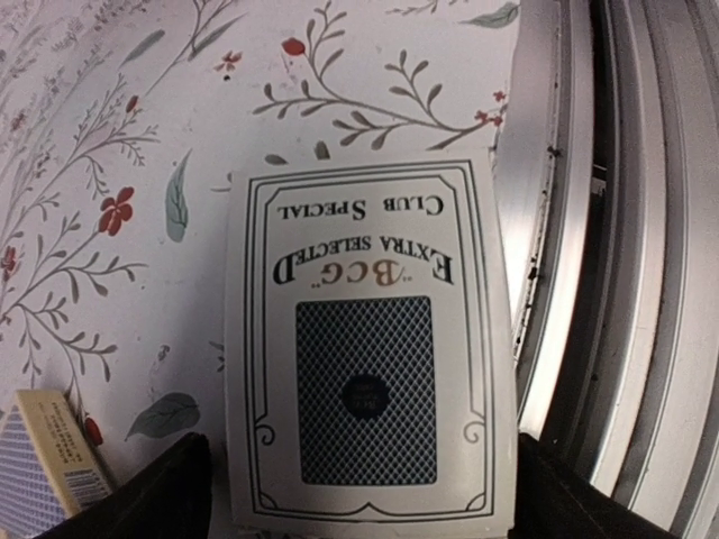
The spot at (24, 280) is how far from the camera? (in millimeters) Approximately 120 millimetres
How far back from the lens is the spot at (619, 99)? (in millimeters) Approximately 105 millimetres
Depth-wise, how much farther is the spot at (537, 100) than the spot at (346, 344)? (in millimeters) Approximately 29 millimetres
